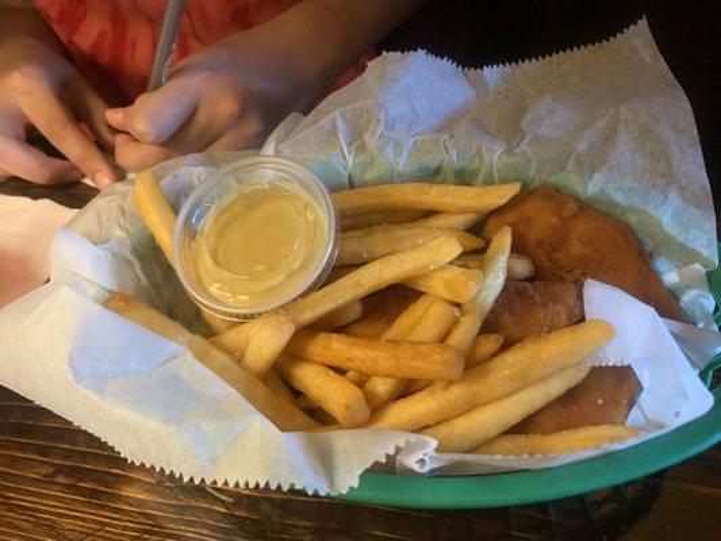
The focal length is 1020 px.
Operator: Longest visible extent of the french fry at pixel [495, 376]? Answer in a sentence.
Robot: The maximum extent of the french fry at pixel [495, 376] is roughly 9.0 cm.
Operator: Can I get the width of the french fry at pixel [495, 376]? Answer in a sentence.
Robot: The estimated width of the french fry at pixel [495, 376] is 1.3 cm.
Operator: Before I pick it up, is the clear plastic sauce cup wider than 20 cm? (Y/N)
Robot: N
Operator: How far does the fried chicken tender at pixel [580, 246] lie from the point of view of this shot? Answer in a sentence.
Robot: The image puts the fried chicken tender at pixel [580, 246] at a depth of 39.5 cm.
